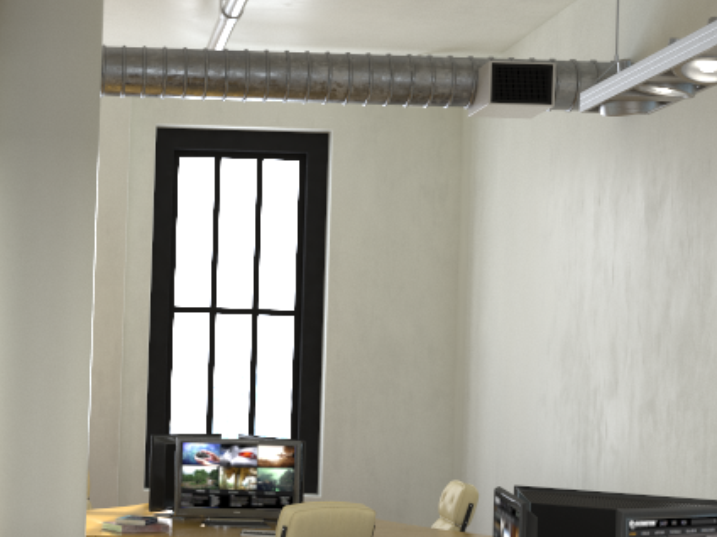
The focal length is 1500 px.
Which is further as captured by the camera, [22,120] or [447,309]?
[447,309]

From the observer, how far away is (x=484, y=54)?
13063 mm

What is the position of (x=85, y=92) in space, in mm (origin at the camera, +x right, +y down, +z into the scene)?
(-1261, -830, 6943)

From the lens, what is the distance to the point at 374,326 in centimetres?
1383

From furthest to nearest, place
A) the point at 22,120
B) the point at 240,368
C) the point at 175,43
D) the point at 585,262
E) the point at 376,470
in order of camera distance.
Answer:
the point at 240,368, the point at 376,470, the point at 175,43, the point at 585,262, the point at 22,120

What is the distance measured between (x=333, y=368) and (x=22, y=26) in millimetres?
7289

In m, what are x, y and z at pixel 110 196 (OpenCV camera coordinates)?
(-2.17, -0.65, 13.21)

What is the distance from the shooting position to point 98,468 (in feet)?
42.7

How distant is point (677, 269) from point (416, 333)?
482cm

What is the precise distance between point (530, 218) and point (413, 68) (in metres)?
2.60

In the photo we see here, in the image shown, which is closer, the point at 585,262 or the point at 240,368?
the point at 585,262

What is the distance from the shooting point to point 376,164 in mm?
13937

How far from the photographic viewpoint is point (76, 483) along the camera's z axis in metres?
6.84

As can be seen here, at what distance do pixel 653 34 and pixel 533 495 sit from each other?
451cm

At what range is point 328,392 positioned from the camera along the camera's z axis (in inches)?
540

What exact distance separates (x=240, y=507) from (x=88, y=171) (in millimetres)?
3301

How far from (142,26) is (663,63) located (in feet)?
21.6

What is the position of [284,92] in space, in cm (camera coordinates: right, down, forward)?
(-47, -112, 967)

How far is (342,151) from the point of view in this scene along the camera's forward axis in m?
13.9

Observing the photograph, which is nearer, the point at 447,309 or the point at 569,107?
the point at 569,107

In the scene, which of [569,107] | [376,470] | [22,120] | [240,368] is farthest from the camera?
[240,368]

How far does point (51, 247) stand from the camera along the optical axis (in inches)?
268

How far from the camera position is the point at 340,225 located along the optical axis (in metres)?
13.8
